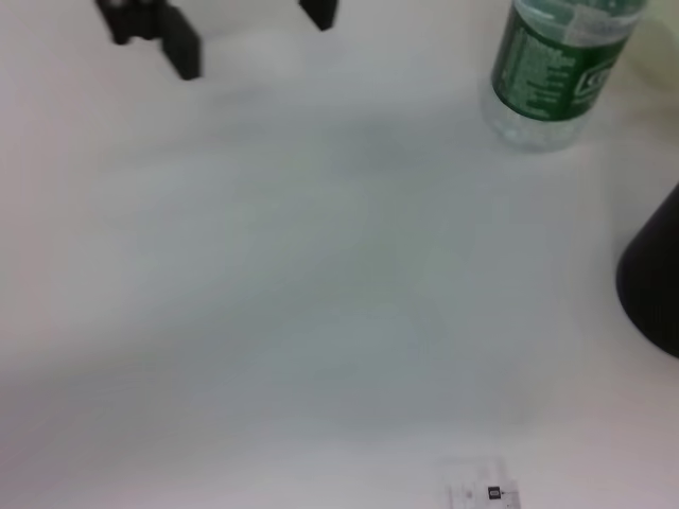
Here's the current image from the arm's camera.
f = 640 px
1. What's the length of the vector from the surface at x=15, y=146 to the surface at x=208, y=222? Use a full sentence.
The Euclidean distance from the surface at x=15, y=146 to the surface at x=208, y=222 measures 0.122 m.
2. Is it the surface at x=110, y=303 or the surface at x=301, y=487 that's closer to the camera? Use a full sentence.
Depth-wise, of the surface at x=110, y=303 and the surface at x=301, y=487, the nearer is the surface at x=301, y=487.
3. Could you estimate how far the surface at x=288, y=486 is from the camera? Use a full sentence.
The z-distance from the camera to the surface at x=288, y=486 is 0.272 m.
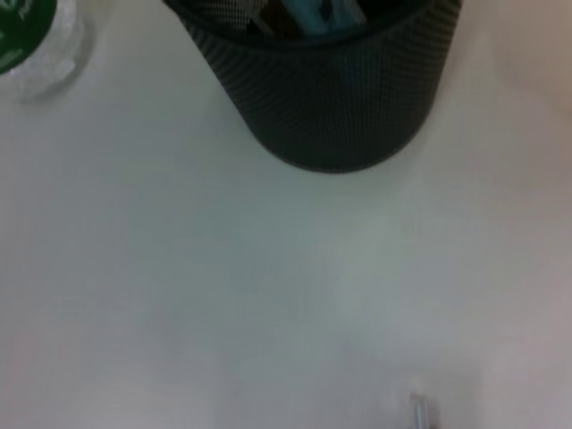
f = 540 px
4. What's the length of the vector from the surface at x=169, y=275 to the surface at x=280, y=137? Use a full sentence.
The Euclidean distance from the surface at x=169, y=275 to the surface at x=280, y=137 measures 0.071 m.
5. Is it the surface at x=74, y=154 or the surface at x=362, y=138 that's closer to the camera? Use a full sentence.
Depth-wise, of the surface at x=74, y=154 and the surface at x=362, y=138, the nearer is the surface at x=362, y=138.
6. Could you estimate how far the surface at x=260, y=183 is from the camera? Use a full sentence.
The z-distance from the camera to the surface at x=260, y=183 is 0.205 m.
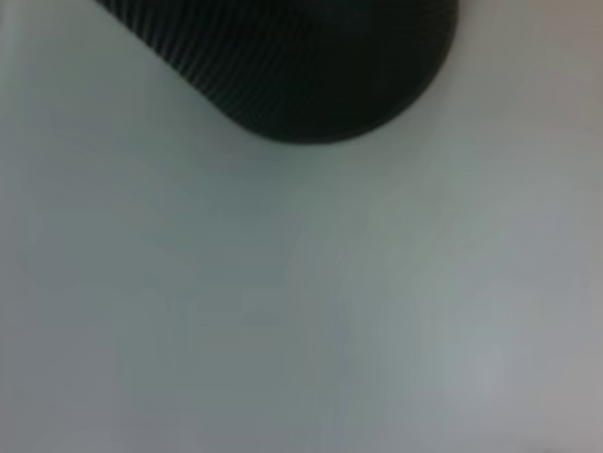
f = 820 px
7. What's the length of the vector from the surface at x=516, y=315 to the surface at x=184, y=262? Use a full sentence.
The Euclidean distance from the surface at x=516, y=315 to the surface at x=184, y=262 measures 0.087 m.
8. Is it the surface at x=179, y=96 or the surface at x=516, y=315 that's closer to the camera? Use a full sentence.
Depth-wise, of the surface at x=179, y=96 and the surface at x=516, y=315, the nearer is the surface at x=516, y=315.
9. Could you estimate how far the surface at x=300, y=258 is from the camera? Use a full sentence.
The z-distance from the camera to the surface at x=300, y=258 is 0.214 m.
